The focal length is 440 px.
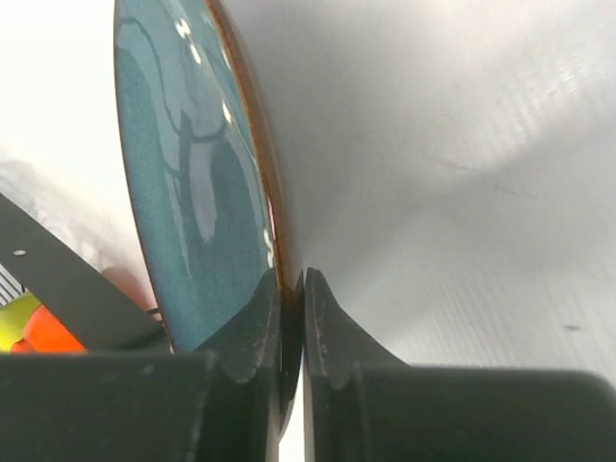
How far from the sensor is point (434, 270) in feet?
0.605

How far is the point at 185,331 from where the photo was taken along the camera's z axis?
251 millimetres

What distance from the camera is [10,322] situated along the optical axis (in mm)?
388

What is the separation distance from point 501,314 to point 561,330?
0.067 feet

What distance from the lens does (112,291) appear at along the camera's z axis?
321mm

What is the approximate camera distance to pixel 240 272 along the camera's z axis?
20.1 centimetres

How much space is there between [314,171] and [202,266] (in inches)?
3.11

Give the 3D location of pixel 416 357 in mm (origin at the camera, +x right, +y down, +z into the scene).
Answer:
(49, 57, 200)

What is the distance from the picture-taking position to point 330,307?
0.108 meters

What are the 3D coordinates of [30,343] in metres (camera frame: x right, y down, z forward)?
(-0.201, 0.081, 0.311)

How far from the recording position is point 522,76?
0.148 meters

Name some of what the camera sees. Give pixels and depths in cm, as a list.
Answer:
- plate [190, 170]: 21.6 cm

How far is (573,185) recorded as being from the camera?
0.146 metres

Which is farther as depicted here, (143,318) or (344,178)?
(143,318)

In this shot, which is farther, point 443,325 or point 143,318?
point 143,318

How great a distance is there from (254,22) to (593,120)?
5.95 inches

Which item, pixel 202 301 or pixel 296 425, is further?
pixel 296 425

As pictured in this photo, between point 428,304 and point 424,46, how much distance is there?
0.338ft
